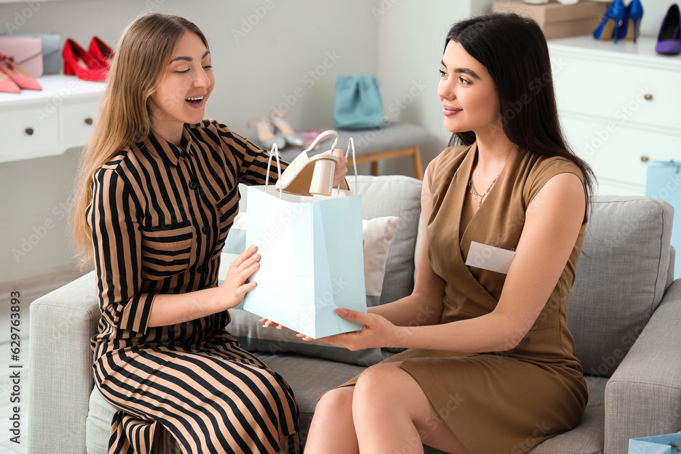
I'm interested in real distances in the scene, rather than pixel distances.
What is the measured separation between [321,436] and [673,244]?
182cm

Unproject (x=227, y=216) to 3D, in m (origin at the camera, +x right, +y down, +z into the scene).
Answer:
(-0.27, -0.03, 1.72)

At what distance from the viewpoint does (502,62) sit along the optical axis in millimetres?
1506

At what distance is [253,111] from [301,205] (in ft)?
9.38

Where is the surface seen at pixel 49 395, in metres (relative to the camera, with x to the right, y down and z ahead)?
(-0.73, 0.42, 1.80)

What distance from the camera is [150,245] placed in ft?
5.16

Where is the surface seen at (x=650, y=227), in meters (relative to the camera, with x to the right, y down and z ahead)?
(0.78, 0.00, 1.80)

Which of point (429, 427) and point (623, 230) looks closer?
point (429, 427)

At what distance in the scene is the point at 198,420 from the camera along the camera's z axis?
59.3 inches

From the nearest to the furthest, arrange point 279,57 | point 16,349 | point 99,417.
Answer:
point 99,417 < point 16,349 < point 279,57

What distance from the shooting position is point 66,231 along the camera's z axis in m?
3.52

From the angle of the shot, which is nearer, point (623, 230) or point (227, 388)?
point (227, 388)

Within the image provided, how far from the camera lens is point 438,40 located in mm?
4109

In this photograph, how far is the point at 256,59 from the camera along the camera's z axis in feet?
13.2

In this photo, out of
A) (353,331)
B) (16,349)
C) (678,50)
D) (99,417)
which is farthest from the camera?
(678,50)

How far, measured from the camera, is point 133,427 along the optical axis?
159 centimetres

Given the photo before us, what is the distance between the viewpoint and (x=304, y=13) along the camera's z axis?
13.7 ft

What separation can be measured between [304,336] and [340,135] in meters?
2.58

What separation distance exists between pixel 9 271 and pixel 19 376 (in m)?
0.96

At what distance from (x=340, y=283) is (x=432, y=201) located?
1.54 ft

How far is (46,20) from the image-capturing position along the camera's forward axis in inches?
126

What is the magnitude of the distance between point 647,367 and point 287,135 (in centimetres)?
265

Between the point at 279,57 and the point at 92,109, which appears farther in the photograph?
the point at 279,57
